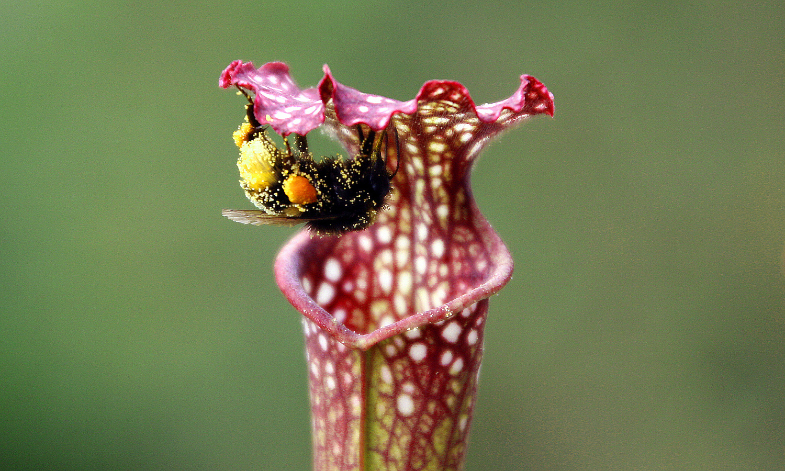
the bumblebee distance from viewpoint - 2.8 inches
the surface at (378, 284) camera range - 3.6 inches
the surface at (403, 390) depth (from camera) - 3.0 inches
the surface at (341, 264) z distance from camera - 3.5 inches
